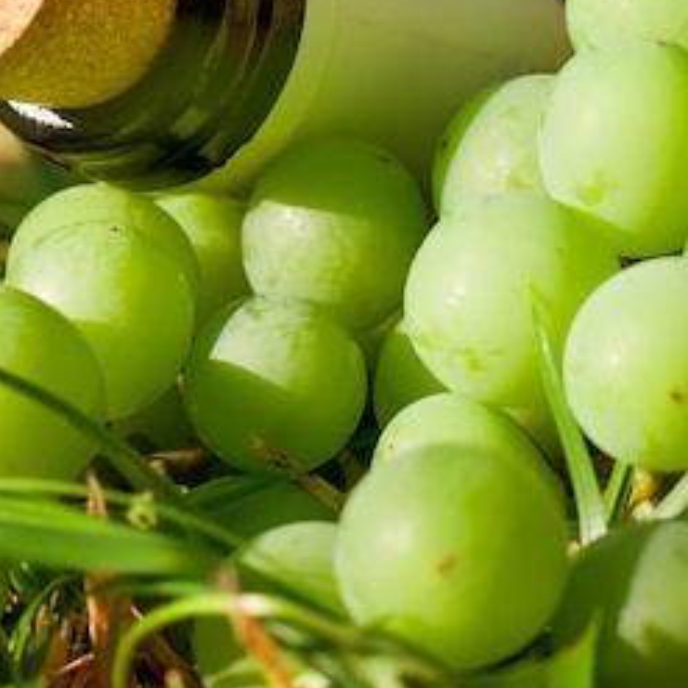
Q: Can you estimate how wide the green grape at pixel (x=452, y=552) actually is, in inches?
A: 0.7 inches or so.
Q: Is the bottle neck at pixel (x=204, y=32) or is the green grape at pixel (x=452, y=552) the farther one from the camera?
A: The bottle neck is more distant.
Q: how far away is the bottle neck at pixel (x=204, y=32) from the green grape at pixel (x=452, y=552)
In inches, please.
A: Roughly 2.8 inches in a straight line.
